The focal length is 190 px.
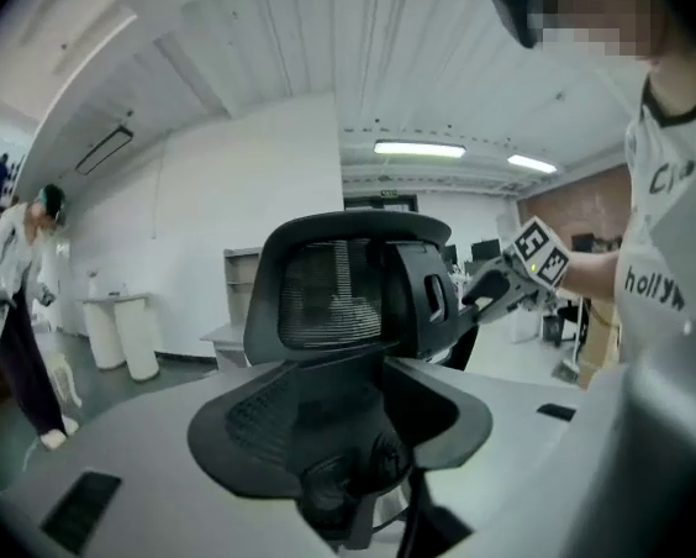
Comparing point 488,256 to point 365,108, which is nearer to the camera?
point 365,108

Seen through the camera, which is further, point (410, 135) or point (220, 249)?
point (410, 135)

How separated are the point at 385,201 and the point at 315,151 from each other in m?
2.852

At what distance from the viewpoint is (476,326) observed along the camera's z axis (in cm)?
29.2

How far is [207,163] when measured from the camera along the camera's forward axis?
1.285 m

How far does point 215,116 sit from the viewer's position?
4.089ft

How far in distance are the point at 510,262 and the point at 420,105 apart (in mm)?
2365

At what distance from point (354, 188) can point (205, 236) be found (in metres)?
2.734

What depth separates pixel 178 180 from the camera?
1.273m

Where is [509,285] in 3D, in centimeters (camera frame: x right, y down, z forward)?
(26.9, 1.4, 25.7)

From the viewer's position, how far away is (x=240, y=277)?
1.346 metres

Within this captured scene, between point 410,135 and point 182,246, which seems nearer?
point 182,246

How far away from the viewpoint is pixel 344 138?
79.61 inches

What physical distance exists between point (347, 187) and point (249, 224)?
8.044ft

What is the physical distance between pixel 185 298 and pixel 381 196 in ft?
11.528

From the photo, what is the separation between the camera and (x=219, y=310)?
137.5 cm

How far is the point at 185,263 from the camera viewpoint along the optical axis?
133.6 cm

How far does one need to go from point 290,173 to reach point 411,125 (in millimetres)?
1792

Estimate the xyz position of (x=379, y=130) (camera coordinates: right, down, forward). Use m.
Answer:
(0.420, -1.929, 2.000)

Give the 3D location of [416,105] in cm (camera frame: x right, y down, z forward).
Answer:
(78.4, -193.7, 154.4)

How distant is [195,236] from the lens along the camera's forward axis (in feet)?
4.355
